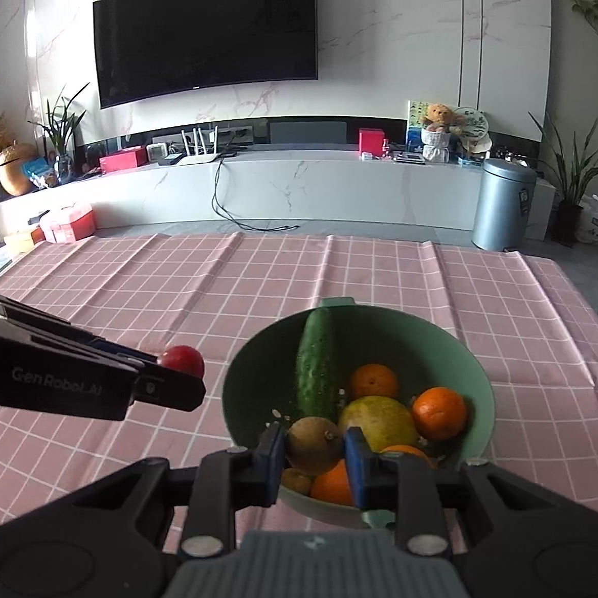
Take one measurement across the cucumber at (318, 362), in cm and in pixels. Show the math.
Actual span ≈ 3.3 cm
Opposite edges: (295, 364), (337, 362)
Apparent span = √((337 - 295)² + (364 - 362)²) = 42 px
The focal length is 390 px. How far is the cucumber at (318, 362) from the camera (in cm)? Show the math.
Depth = focal length × actual span / apparent span = 390 × 3.3 / 42 = 30.6 cm
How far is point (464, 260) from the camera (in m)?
0.585
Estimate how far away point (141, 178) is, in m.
1.690
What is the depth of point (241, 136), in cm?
176.8
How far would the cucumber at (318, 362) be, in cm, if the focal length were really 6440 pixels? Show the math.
Depth = focal length × actual span / apparent span = 6440 × 3.3 / 42 = 506.0 cm
